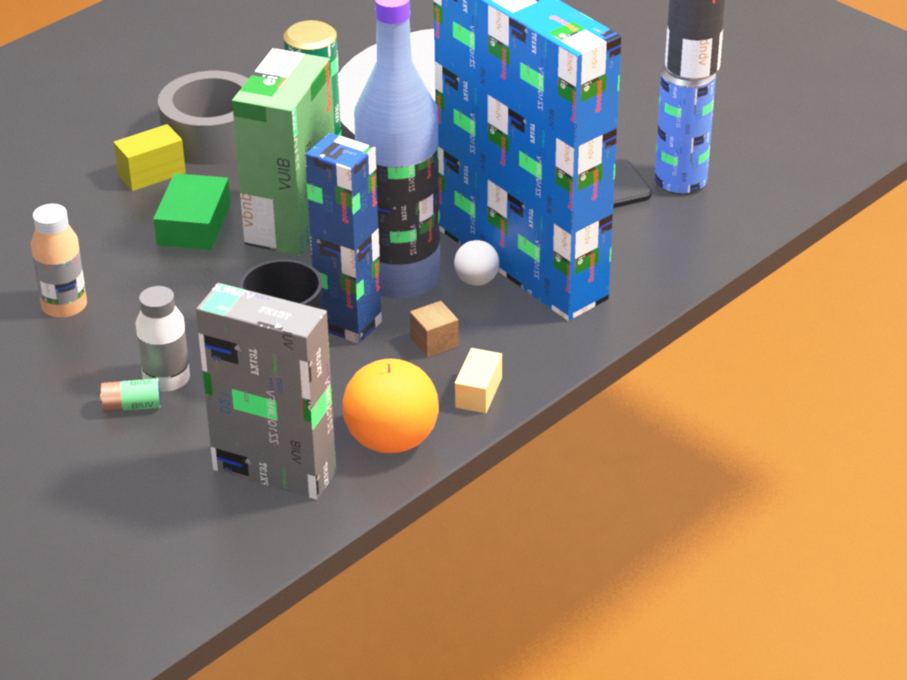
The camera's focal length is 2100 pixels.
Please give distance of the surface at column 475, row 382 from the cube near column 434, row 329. 0.08 m
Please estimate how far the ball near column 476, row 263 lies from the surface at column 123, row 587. 0.48 m
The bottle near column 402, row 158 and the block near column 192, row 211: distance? 0.26 m
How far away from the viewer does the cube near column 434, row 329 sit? 1.90 m
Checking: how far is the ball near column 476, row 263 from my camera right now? 1.97 m
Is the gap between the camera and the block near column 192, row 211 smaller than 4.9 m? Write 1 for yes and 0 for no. 1
